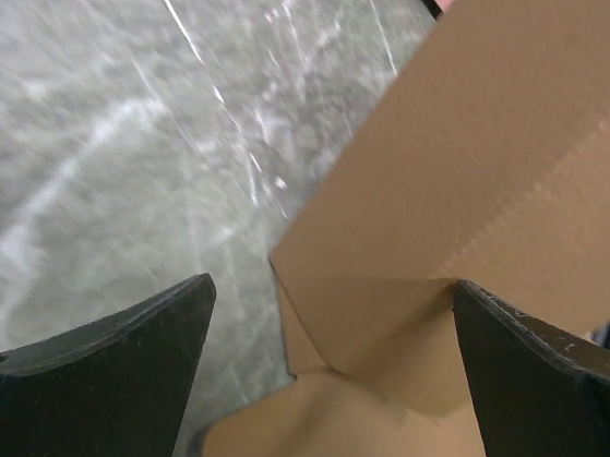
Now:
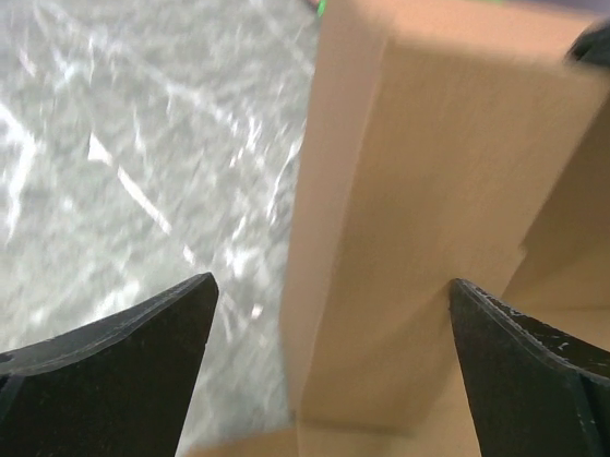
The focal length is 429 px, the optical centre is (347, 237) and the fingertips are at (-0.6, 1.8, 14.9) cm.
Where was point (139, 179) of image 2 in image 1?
out of view
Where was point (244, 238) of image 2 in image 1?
[274, 104]
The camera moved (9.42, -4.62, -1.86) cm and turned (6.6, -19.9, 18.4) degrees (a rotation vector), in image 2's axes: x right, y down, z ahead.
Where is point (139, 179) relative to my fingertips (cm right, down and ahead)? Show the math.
Same point in image 1: out of view, so can't triangulate
Depth by eye ≈ 28.5 cm
Right of the camera ≈ -14.0 cm
Down from the camera ≈ -3.9 cm
Offset = (right, down, depth) − fingertips = (-14.0, -3.9, 28.5) − (-0.6, 1.8, 14.9) = (-13.4, -5.7, 13.6) cm
Between the fingers? no
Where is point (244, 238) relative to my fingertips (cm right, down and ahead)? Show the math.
Same point in image 1: (274, 104)
Lens distortion: small
With the camera's turn undone = (274, 104) rotated by (-6.6, 19.9, -18.4) degrees = (393, 163)
Disparity in x = 393 − 244 = 149 px
Pixels from centre = 393 − 347 = 46 px
Depth = (focal length × move right − pixels from centre × move ahead) / disparity = (429 × 9.42 − 46 × (-1.86)) / 149 = (4041.18 − (-85.56)) / 149 = 4126.74 / 149 = 27.7 cm
Right of the camera = (x − centre x) × depth / focal length = (244 − 347) × 27.7 / 429 = -6.7 cm
Down from the camera = (y − centre y) × depth / focal length = (238 − 237) × 27.7 / 429 = 0.1 cm
Offset = (right, down, depth) − fingertips = (-6.7, 0.1, 27.7) − (-0.6, 1.8, 14.9) = (-6.1, -1.7, 12.8) cm
Between the fingers? no
